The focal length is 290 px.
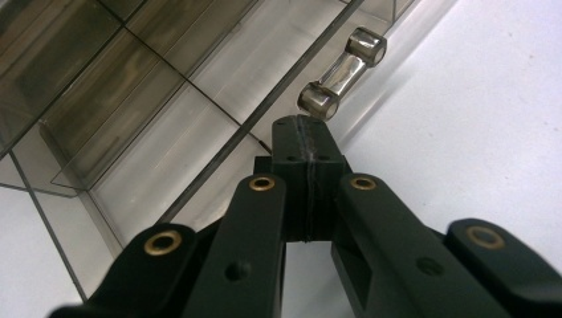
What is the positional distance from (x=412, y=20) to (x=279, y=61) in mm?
57

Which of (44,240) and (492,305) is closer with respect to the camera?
(492,305)

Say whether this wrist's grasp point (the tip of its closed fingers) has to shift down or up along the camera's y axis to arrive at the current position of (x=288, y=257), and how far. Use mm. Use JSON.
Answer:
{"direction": "down", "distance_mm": 38}

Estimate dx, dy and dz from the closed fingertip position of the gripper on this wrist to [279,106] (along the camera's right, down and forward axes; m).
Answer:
(-0.006, -0.018, 0.014)

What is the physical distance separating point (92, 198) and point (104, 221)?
0.016 metres

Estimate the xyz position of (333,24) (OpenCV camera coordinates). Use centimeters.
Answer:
(2.3, -5.8, 12.4)

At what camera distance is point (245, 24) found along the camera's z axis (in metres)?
0.144

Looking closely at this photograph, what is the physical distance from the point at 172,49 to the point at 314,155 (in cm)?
9.8

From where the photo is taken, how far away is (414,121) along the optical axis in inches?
3.96

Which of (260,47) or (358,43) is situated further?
(260,47)

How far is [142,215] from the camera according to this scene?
12.7 centimetres

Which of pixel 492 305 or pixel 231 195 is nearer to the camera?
pixel 492 305

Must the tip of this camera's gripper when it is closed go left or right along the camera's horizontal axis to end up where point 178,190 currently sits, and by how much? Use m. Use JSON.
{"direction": "left", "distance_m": 0.049}

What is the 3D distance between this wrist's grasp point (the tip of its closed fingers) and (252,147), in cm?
2.0

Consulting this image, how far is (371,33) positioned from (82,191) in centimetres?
14.8

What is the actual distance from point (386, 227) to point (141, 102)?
0.129 metres

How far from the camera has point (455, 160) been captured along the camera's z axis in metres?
0.092

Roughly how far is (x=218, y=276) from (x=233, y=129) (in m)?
0.083

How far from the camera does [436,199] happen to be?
9.0 centimetres

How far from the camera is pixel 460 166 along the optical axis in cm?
9.1

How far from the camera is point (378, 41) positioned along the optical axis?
3.69 inches

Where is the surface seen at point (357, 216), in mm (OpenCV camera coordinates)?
(17, 13, 66)

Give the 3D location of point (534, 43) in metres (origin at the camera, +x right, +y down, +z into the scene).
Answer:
(0.085, -0.039, 0.095)

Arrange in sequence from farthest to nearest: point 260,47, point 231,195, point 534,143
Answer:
1. point 260,47
2. point 231,195
3. point 534,143

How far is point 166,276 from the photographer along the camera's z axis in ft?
0.174

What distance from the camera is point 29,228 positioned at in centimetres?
14.7

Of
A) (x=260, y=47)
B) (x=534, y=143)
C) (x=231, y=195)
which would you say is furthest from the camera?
(x=260, y=47)
